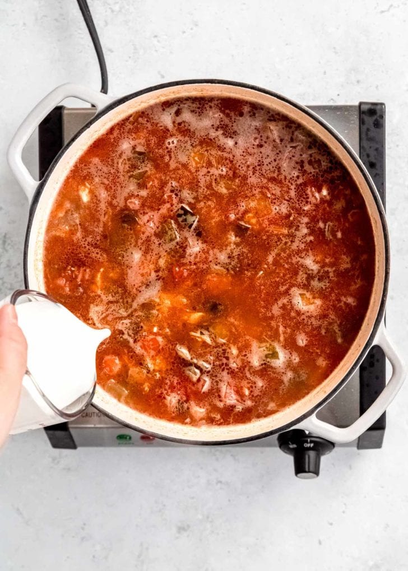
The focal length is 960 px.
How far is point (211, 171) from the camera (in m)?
0.777
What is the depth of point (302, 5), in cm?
88.4
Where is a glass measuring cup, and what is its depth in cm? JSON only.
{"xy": [54, 361], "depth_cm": 64.5}
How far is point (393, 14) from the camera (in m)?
0.886
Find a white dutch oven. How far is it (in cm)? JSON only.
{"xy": [337, 145], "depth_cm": 75.0}
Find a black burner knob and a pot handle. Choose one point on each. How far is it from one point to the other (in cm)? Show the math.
Black burner knob: at (304, 451), depth: about 79.2 cm
Pot handle: at (35, 122), depth: about 73.8 cm
Gap across the image: about 33.7 cm
Depth gap = 79.2 - 73.8 = 5.4 cm
Total distance = sqrt(gap across the image^2 + depth gap^2) = sqrt(33.7^2 + 5.4^2) = 34.1 cm
